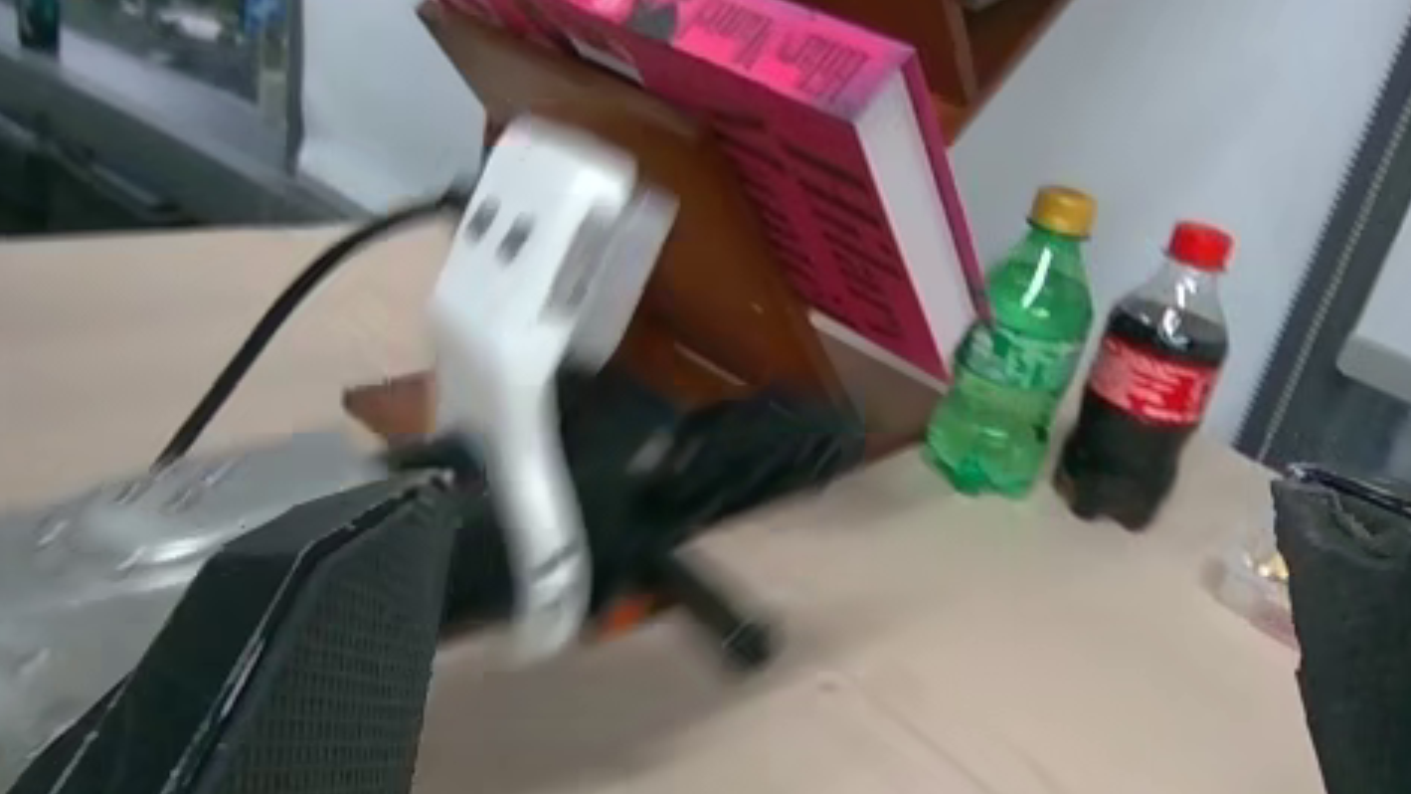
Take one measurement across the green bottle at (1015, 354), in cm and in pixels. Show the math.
Real size ≈ 15.6 cm
Edges: (970, 492), (1070, 192)
Size in pixels = √((1070 − 970)² + (492 − 192)²) = 316 px
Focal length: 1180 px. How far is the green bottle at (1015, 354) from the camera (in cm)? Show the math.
Depth = focal length × real size ÷ size in pixels = 1180 × 15.6 ÷ 316 = 58.3 cm
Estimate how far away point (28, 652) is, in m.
0.202
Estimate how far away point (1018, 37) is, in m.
0.555
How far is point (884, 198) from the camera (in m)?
0.380
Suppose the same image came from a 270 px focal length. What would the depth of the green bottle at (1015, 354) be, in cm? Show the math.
Depth = focal length × real size ÷ size in pixels = 270 × 15.6 ÷ 316 = 13.3 cm
